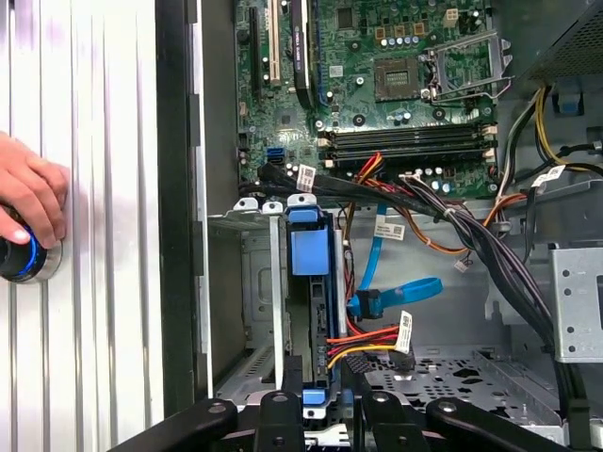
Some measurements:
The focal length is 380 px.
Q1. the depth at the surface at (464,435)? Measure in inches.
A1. Around 4.0 in.

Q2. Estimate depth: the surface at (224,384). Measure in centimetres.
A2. Close to 25.2 cm.

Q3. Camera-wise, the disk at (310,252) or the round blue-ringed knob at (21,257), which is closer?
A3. The disk is closer to the camera.

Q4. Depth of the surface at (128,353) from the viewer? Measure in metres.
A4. Looks like 0.398 m.

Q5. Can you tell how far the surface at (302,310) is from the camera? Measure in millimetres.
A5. 223 mm, roughly.

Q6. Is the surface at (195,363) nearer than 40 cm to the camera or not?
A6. yes

